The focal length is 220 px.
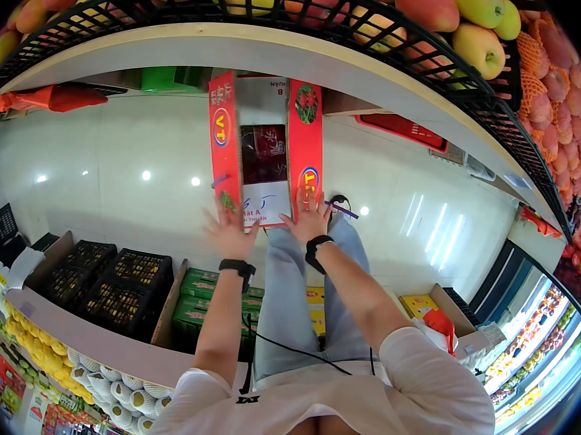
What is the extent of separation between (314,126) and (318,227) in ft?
0.93

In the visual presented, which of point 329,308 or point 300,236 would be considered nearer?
point 300,236

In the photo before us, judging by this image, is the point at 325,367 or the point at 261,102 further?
the point at 261,102

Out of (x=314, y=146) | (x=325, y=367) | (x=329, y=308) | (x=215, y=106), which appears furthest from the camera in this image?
(x=329, y=308)

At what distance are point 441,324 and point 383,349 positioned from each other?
3.379ft

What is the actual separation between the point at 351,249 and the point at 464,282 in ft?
5.17

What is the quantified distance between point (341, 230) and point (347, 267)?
59.6 cm

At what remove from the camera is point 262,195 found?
657 millimetres

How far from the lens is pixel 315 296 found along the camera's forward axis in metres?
1.21

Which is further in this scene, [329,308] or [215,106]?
[329,308]

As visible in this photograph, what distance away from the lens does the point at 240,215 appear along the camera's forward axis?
52.9 cm

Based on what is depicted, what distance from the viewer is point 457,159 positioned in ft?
2.78

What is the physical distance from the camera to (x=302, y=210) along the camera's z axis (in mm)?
552

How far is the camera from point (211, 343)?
0.33 meters

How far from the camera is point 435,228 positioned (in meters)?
2.70

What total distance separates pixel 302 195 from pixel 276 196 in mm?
94

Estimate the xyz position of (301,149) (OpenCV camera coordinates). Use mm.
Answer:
(30, -179, 570)

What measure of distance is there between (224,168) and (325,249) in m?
0.32

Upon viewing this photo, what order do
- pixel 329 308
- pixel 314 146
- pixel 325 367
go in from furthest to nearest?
pixel 329 308
pixel 314 146
pixel 325 367

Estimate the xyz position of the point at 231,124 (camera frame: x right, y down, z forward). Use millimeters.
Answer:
(-135, -219, 475)

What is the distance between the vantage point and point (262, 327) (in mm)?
532

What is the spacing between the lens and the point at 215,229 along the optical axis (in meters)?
0.51

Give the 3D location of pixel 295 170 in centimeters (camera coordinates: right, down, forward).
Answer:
(1.3, -12.2, 57.2)
